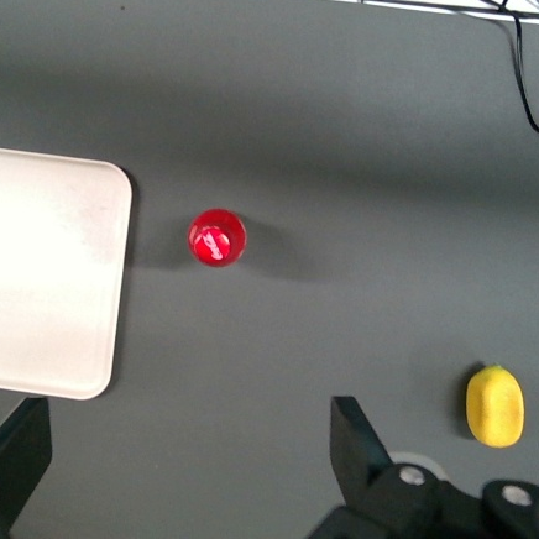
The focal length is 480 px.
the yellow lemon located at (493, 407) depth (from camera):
489 millimetres.
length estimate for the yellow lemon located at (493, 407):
85 millimetres.
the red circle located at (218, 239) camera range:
346 millimetres.
